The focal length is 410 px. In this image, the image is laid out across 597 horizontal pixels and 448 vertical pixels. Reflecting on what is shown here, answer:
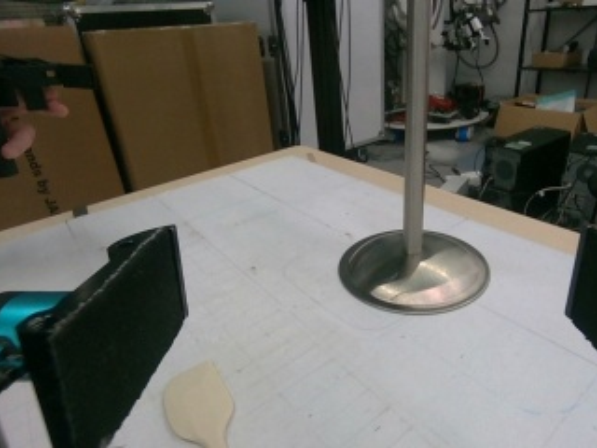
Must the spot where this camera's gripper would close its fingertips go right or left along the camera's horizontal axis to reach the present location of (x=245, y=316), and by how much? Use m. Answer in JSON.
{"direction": "left", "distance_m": 0.064}

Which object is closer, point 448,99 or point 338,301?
point 338,301

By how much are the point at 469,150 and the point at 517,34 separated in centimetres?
100.6

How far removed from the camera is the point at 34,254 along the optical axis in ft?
1.701

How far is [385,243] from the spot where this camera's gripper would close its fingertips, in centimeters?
33.1

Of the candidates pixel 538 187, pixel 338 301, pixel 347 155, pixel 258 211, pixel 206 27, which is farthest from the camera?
pixel 347 155

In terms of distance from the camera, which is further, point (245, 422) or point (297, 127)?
point (297, 127)

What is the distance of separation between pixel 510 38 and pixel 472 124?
71.8cm

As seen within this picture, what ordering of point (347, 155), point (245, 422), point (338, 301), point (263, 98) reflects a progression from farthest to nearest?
1. point (347, 155)
2. point (263, 98)
3. point (338, 301)
4. point (245, 422)

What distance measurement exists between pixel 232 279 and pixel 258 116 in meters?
1.830

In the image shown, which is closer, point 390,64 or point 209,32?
point 209,32

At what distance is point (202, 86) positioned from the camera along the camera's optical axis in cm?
192.6

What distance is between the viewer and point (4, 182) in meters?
1.679

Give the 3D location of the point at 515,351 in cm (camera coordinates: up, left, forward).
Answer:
(-9.4, -16.0, 28.5)

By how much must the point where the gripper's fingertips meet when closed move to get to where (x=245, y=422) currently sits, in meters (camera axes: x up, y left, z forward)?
(-0.121, 0.052, 0.154)

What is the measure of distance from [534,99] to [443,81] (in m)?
0.765

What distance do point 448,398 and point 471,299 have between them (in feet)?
0.343

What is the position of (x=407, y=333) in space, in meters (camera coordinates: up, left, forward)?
(-0.087, -0.087, 0.316)

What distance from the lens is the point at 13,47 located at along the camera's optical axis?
1.575 metres

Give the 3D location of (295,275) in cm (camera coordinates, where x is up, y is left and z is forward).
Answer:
(-5.2, 0.2, 41.0)

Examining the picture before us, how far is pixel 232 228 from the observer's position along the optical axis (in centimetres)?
52.3

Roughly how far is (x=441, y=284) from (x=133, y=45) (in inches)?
69.75

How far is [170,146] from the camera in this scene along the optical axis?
192.7 cm

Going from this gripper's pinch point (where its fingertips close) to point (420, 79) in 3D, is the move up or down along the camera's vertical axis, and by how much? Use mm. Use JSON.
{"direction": "up", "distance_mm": 124}

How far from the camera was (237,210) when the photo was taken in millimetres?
573

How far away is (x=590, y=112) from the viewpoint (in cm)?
211.2

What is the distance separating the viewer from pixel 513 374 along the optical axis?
0.268 metres
